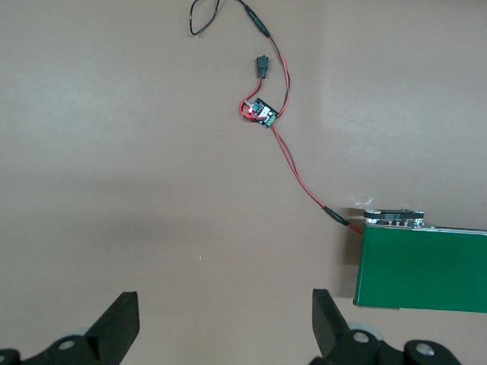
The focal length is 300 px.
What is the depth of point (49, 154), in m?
0.56
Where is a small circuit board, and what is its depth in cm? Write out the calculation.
Pixel: (259, 109)
Edge pixels: (252, 105), (273, 121)
Apparent size = √((273 − 252)² + (121 − 105)²) = 26 px
Actual size ≈ 4.8 cm
Distance from the camera = focal length × actual size / apparent size = 300 × 4.8 / 26 = 55.4 cm
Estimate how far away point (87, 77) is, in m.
0.54
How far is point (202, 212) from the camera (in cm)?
57.9
